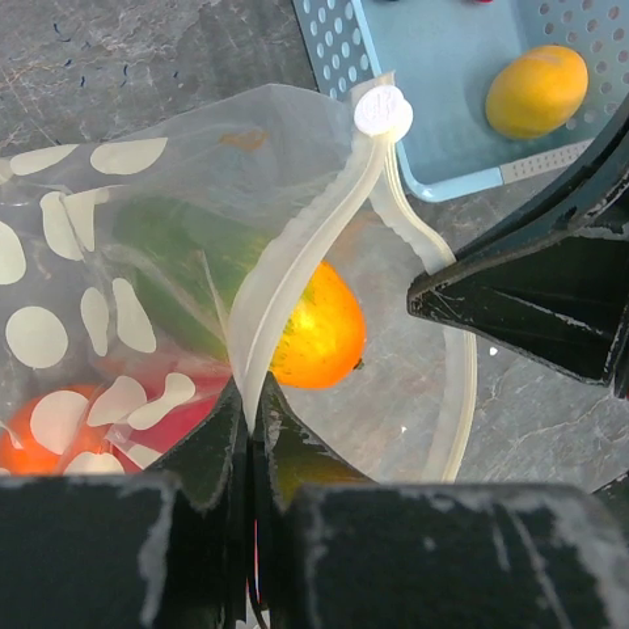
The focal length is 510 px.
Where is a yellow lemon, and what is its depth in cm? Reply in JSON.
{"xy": [537, 92], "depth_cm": 34.8}
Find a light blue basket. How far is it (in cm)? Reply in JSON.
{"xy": [444, 49], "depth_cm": 38.5}
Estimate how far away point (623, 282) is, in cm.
16.4
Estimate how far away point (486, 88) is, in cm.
39.5
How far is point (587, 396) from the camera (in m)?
0.427
